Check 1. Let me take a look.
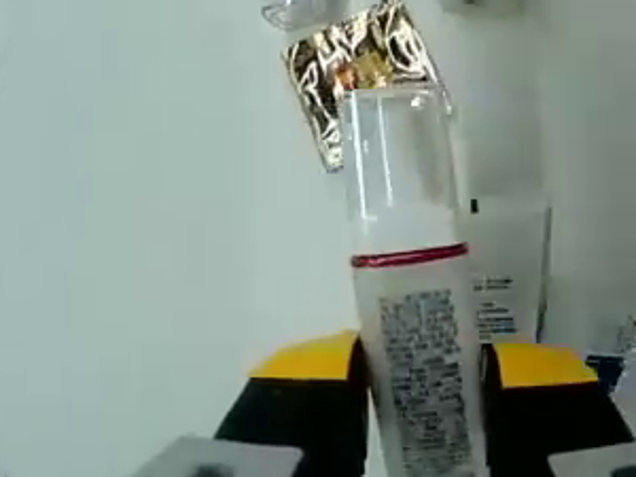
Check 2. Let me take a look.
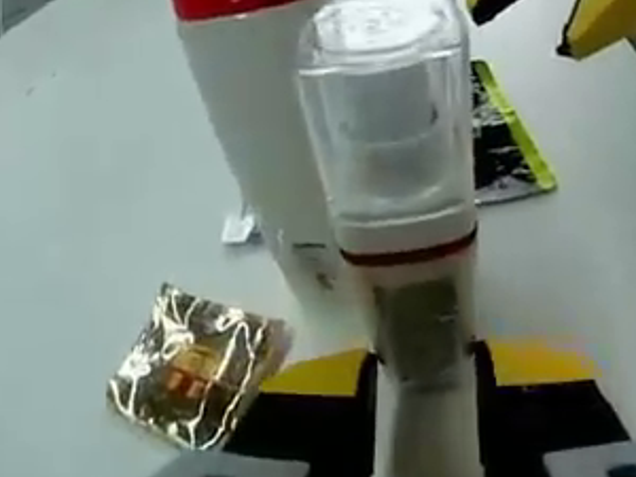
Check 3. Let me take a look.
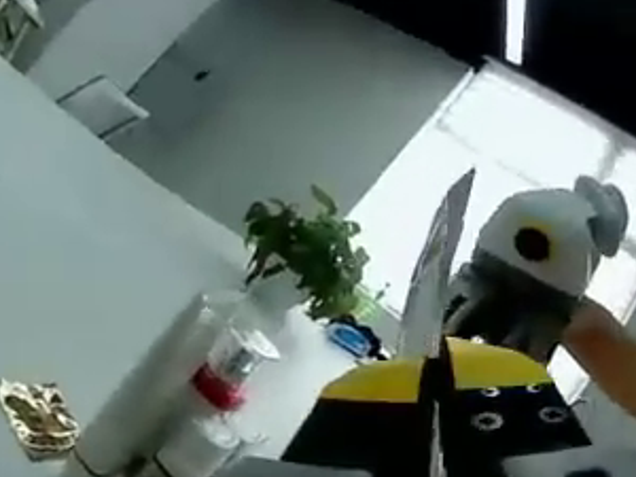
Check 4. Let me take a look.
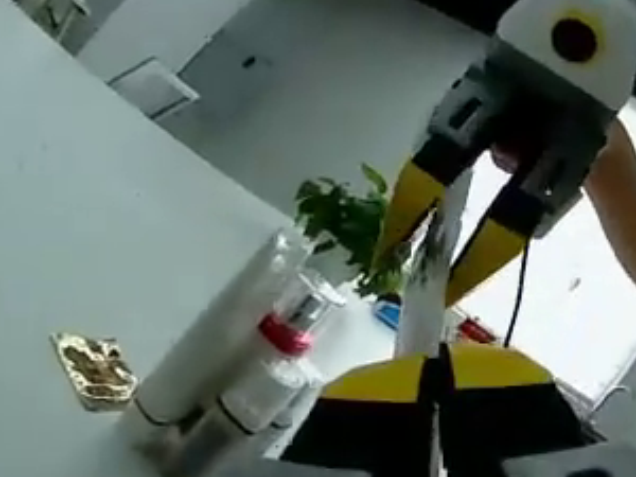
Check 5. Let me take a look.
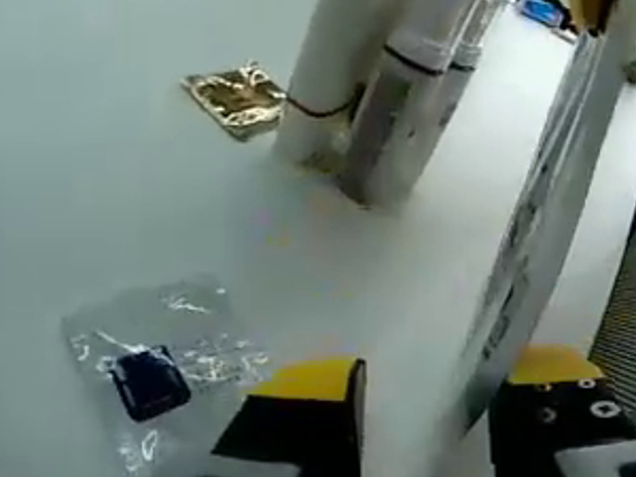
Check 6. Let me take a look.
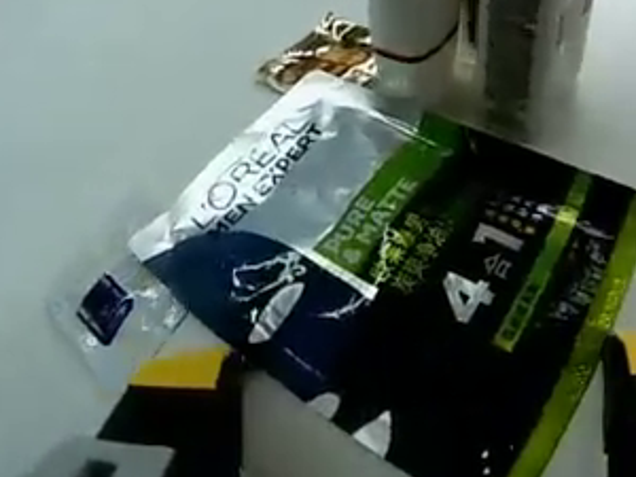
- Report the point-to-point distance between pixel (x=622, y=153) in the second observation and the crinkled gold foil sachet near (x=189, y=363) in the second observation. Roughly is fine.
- 23 cm
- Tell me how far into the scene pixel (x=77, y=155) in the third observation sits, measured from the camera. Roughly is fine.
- 88 cm
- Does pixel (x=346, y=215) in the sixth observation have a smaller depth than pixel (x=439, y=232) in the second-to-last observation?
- Yes
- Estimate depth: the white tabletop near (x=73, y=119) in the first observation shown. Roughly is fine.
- 27 cm
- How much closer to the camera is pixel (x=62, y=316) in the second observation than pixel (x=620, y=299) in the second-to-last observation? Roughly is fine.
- 4 cm
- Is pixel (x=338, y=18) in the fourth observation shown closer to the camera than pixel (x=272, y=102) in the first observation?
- No
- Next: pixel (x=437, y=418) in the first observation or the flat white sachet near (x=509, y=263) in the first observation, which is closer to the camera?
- Pixel (x=437, y=418) in the first observation
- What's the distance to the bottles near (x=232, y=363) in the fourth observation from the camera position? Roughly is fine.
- 26 cm
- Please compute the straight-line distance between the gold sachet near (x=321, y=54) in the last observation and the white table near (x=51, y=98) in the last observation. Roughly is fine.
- 20 cm
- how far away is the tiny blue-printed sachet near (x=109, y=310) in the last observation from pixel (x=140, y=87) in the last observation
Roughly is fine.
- 14 cm
